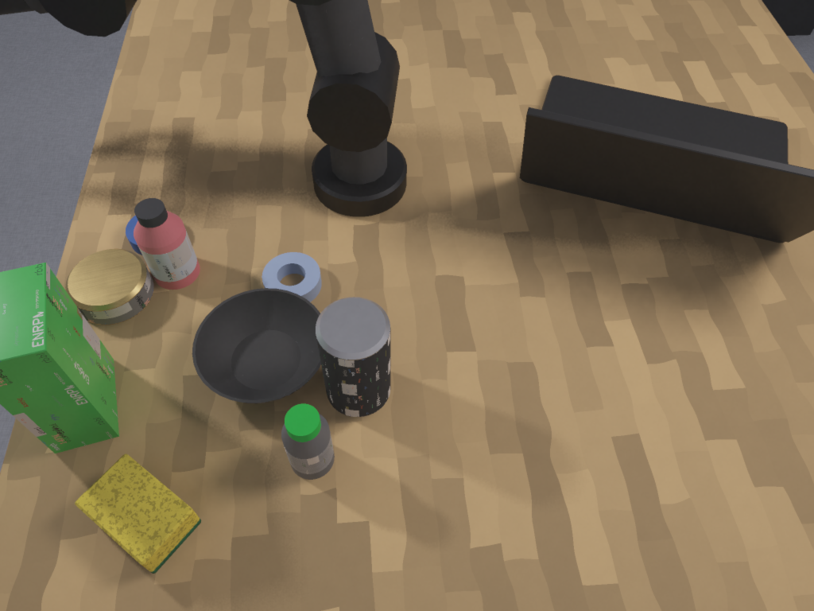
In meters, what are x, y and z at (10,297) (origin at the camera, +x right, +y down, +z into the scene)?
(-0.322, -0.007, 0.528)

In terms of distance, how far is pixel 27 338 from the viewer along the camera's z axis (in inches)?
19.92

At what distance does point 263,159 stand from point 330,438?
436 mm

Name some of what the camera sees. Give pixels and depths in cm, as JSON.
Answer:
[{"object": "sponge", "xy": [139, 513], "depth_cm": 55.9}]

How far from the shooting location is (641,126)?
0.897m

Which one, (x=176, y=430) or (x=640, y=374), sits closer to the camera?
(x=176, y=430)

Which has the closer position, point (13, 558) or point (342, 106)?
point (13, 558)

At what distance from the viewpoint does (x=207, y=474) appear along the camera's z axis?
0.615 m

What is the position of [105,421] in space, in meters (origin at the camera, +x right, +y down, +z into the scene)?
(-0.281, 0.108, 0.605)

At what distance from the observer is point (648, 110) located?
0.916 metres

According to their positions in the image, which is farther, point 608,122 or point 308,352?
point 608,122

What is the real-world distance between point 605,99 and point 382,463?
2.042 feet

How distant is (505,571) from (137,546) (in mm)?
315

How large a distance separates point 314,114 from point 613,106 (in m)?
0.461

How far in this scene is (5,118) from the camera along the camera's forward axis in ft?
7.212

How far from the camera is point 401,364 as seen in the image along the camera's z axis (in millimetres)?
688

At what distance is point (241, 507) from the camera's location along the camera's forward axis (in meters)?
0.598

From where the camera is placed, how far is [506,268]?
76.4 cm
